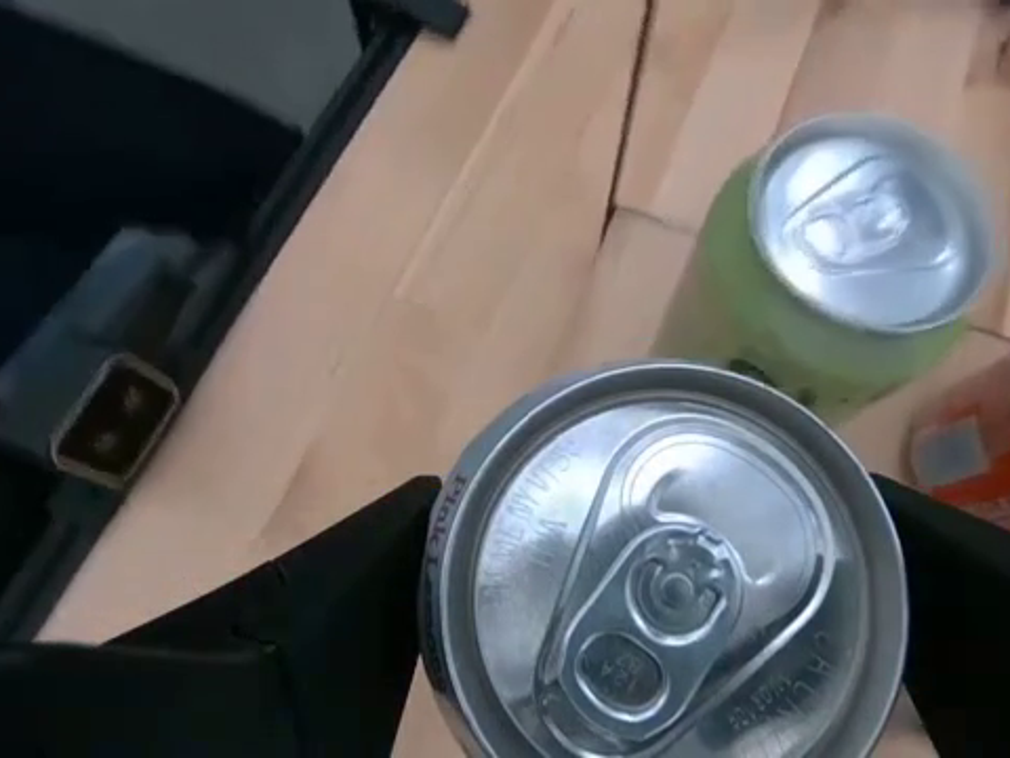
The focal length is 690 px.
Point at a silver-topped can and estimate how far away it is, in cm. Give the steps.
Position in the image: (668, 613)
Opposite edges: (426, 560), (901, 560)
Size in the image = 901 - 426 = 475 px
True size ~ 5.7 cm
Distance from the camera = focal length * true size / size in the image = 690 * 5.7 / 475 = 8.3 cm
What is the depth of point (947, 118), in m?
0.373
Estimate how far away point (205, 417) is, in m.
0.284
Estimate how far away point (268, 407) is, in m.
0.288
